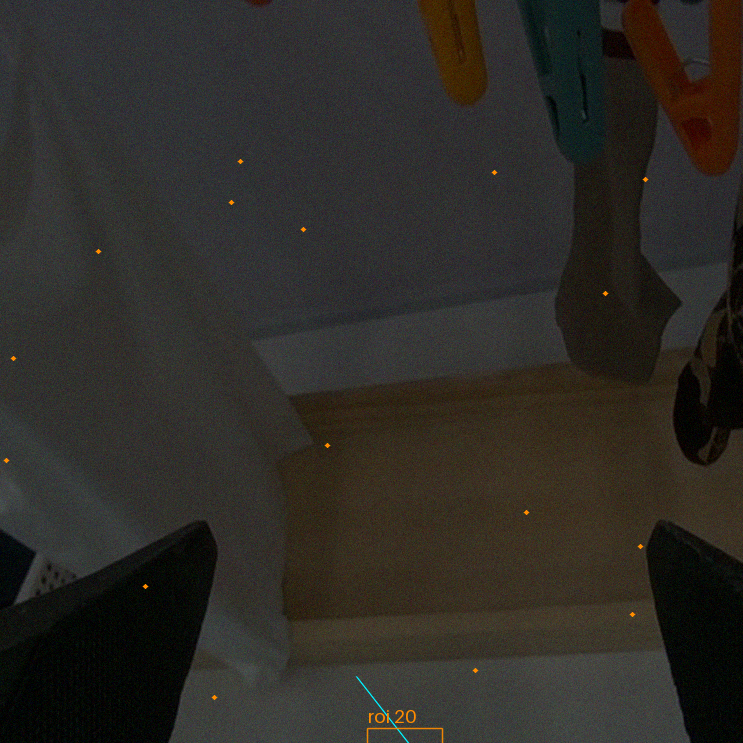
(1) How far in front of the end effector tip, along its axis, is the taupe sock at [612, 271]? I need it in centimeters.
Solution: 23.3 cm
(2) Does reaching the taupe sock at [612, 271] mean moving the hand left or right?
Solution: right
